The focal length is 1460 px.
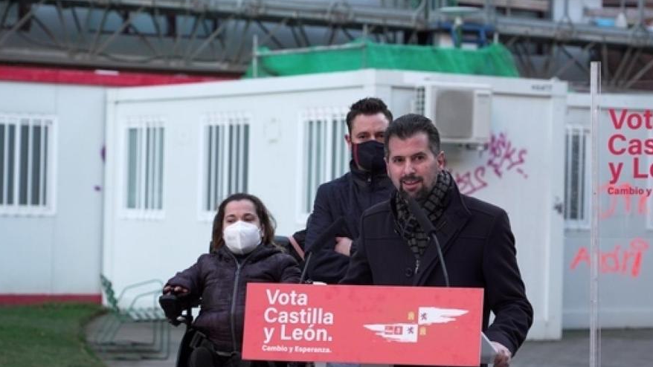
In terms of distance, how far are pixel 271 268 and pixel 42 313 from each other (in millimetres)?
10932

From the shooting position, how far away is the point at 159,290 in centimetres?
1781

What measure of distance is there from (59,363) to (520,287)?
8.73 m

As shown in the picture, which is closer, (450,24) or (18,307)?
(18,307)

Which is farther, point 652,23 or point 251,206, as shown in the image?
point 652,23

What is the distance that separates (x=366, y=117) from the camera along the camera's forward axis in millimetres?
7051

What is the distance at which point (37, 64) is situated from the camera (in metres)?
24.4

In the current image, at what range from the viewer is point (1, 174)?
18979mm

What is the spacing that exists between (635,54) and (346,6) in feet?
20.8

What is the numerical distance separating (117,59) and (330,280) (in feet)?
60.4

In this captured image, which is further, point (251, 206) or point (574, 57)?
point (574, 57)

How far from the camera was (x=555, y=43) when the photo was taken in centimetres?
2799

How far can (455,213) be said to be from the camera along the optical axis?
16.2 ft

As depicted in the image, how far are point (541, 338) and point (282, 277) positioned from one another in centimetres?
868

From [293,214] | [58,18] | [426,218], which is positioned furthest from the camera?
[58,18]

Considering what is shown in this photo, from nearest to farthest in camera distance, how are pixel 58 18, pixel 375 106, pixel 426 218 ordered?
1. pixel 426 218
2. pixel 375 106
3. pixel 58 18

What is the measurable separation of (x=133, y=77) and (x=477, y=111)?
6.27 m

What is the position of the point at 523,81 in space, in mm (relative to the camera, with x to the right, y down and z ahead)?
(2115, -1100, 15661)

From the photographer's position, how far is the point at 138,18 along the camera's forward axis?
25483mm

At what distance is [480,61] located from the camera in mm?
18893

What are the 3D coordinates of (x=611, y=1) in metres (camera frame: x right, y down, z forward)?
(5.80, -3.70, 29.58)

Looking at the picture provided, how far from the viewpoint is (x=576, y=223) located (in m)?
17.0

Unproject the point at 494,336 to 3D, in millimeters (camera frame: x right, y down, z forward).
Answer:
(548, 499, 4764)
